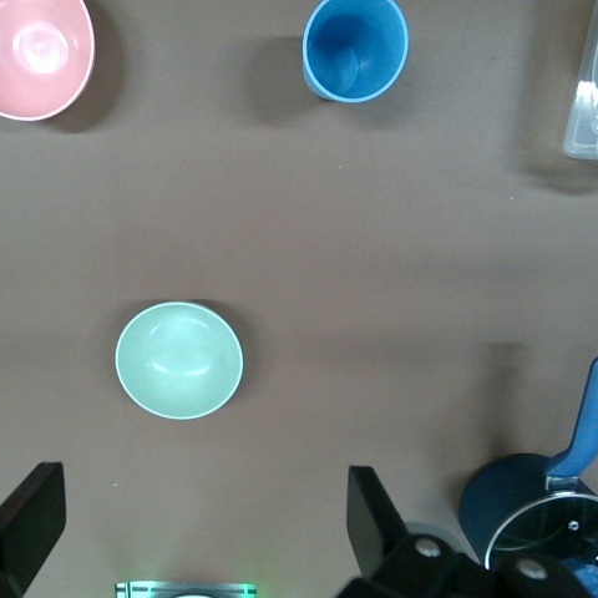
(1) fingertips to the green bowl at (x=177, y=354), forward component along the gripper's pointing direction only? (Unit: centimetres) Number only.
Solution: 39.4
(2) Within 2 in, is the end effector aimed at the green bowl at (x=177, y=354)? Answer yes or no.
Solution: No
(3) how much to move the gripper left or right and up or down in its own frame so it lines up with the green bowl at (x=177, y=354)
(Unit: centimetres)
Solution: 6.1 left; 4.8 down
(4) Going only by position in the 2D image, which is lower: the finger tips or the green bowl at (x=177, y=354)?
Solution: The finger tips
